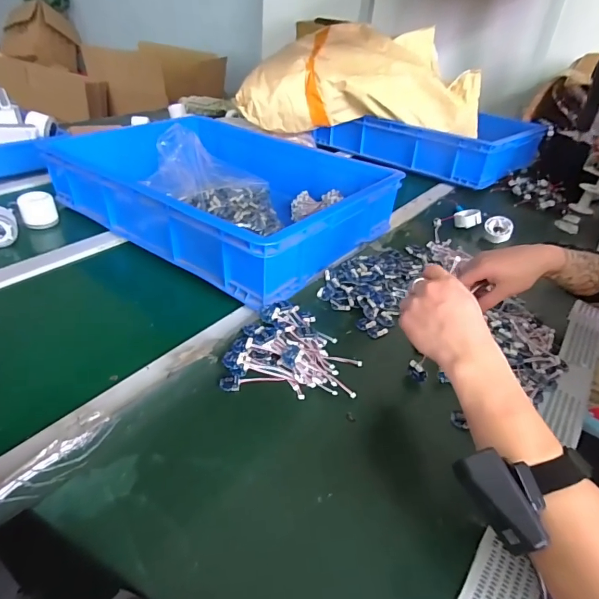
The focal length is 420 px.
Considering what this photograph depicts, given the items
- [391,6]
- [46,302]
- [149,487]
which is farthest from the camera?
[391,6]

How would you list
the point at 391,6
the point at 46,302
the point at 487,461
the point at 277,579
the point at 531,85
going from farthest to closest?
the point at 391,6
the point at 531,85
the point at 46,302
the point at 277,579
the point at 487,461

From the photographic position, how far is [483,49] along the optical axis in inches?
62.28

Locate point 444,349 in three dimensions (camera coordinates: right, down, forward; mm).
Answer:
(140, 48, 401)

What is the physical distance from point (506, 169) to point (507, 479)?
104.3 cm

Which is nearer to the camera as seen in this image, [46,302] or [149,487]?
[149,487]

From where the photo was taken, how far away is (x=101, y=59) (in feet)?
6.976

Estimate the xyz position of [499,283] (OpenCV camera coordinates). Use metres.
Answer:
(0.289, -0.023, 0.601)

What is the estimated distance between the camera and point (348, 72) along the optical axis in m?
1.103

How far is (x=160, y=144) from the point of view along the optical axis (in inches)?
32.40

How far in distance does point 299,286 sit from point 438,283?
0.262 m

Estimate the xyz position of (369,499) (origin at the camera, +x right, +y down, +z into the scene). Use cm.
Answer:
(6.9, 19.8, 41.3)

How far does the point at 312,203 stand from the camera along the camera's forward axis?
0.854 metres

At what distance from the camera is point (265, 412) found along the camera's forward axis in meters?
0.477

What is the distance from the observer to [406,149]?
1.152 metres

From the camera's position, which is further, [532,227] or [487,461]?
[532,227]

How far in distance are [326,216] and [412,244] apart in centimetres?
26.8

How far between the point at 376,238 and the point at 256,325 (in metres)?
0.361

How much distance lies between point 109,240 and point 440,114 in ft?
2.963

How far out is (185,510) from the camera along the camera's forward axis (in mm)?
381

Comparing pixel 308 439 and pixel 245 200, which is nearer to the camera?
pixel 308 439

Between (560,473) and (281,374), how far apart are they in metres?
0.298

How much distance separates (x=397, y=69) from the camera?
3.581 ft
